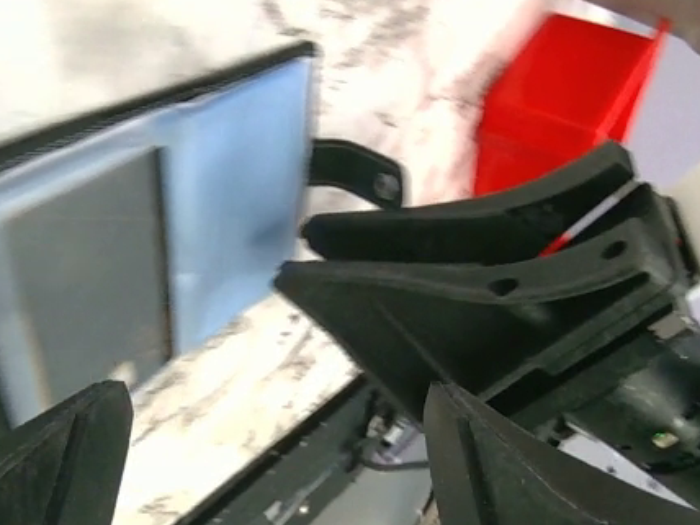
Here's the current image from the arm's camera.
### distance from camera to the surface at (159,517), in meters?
Roughly 0.294 m.

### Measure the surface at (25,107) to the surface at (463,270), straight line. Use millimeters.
About 137 mm apart.

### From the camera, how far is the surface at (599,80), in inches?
Estimated at 17.0 in.

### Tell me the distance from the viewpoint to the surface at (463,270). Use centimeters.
Depth: 21.4 cm.

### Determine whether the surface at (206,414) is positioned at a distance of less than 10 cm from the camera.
no

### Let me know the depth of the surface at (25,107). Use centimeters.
Roughly 15.1 cm from the viewpoint.

